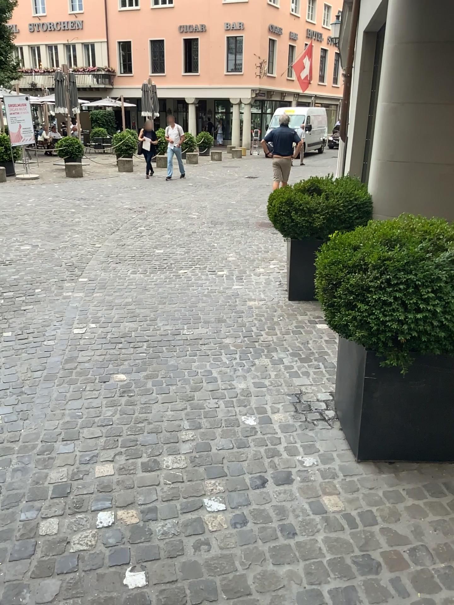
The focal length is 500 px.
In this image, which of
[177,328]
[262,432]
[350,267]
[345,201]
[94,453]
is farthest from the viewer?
[345,201]

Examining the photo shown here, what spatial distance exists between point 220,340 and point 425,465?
1839mm

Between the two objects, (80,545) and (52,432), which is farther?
(52,432)

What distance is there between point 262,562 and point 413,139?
137 inches

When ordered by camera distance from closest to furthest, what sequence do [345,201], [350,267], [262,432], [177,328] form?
1. [350,267]
2. [262,432]
3. [177,328]
4. [345,201]

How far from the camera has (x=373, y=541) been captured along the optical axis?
1.96 metres

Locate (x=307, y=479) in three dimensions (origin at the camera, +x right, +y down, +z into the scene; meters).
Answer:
(0.37, 0.85, 2.31)

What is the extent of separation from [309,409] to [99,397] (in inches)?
49.8

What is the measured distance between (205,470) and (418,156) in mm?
3134

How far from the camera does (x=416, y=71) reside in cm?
396

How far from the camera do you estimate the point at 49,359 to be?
3564mm

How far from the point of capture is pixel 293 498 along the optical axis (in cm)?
219

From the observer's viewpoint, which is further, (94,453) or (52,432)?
(52,432)

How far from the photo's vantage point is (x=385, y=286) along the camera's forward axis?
212 centimetres

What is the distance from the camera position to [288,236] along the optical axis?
15.3 feet

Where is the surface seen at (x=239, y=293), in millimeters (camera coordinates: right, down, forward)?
(126, -28, 4973)

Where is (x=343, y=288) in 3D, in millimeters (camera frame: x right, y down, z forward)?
(523, -34, 2250)

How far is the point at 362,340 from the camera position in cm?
224

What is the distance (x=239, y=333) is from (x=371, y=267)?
1.96 meters

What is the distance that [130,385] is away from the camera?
3.19m

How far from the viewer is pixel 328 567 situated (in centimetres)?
185

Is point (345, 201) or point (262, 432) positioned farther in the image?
point (345, 201)

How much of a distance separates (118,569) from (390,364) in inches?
53.7
